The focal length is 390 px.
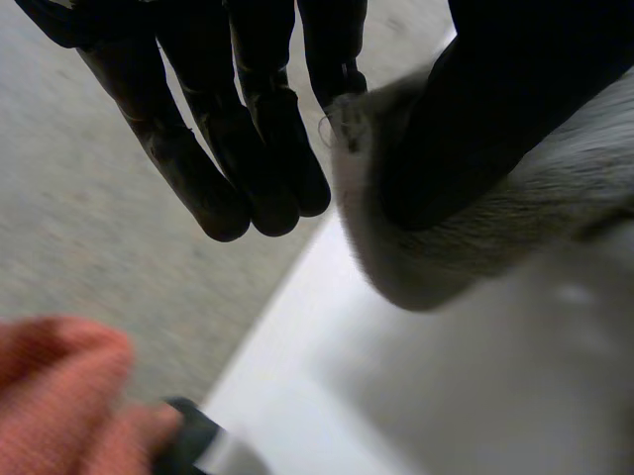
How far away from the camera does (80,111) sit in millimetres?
394

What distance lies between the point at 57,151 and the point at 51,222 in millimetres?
71

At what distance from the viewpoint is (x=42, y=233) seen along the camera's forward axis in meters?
0.38

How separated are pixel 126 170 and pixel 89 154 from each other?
37mm

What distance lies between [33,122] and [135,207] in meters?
0.12

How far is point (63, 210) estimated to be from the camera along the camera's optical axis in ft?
1.27

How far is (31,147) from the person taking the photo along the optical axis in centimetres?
37.9

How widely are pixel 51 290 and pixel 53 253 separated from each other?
36mm

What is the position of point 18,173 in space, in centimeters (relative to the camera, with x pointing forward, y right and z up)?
(37.5, -29.2, 6.6)

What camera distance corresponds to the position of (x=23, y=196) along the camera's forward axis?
1.235 feet

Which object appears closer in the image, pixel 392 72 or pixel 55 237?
pixel 55 237

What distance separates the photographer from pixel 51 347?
15.3 cm

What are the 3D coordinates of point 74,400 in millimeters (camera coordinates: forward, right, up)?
(124, -79, -52)

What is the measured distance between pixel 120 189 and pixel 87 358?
29.9cm

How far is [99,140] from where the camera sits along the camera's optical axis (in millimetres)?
399

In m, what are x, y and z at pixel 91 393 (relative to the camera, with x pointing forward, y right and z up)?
(0.132, -0.077, -0.052)

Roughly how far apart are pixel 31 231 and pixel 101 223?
0.06 meters

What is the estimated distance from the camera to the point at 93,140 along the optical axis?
1.304 ft

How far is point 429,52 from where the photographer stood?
1.804 ft
